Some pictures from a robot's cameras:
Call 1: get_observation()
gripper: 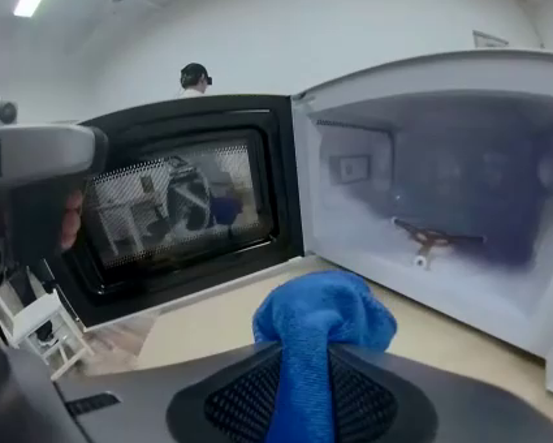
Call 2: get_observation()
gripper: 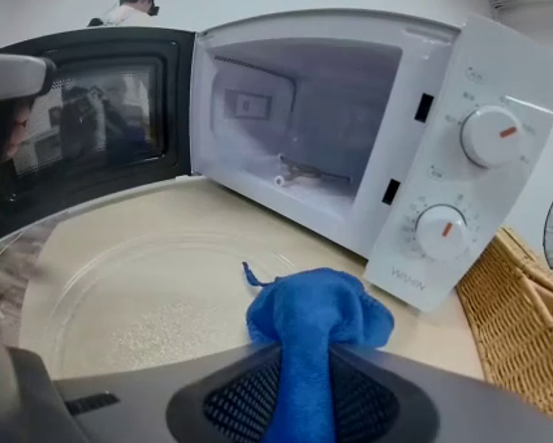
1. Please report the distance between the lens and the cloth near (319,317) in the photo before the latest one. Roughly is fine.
~9 cm
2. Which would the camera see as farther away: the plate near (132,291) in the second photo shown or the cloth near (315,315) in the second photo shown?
the plate
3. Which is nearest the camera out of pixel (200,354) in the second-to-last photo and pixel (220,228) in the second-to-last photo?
pixel (200,354) in the second-to-last photo
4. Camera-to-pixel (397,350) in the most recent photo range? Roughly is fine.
~13 cm
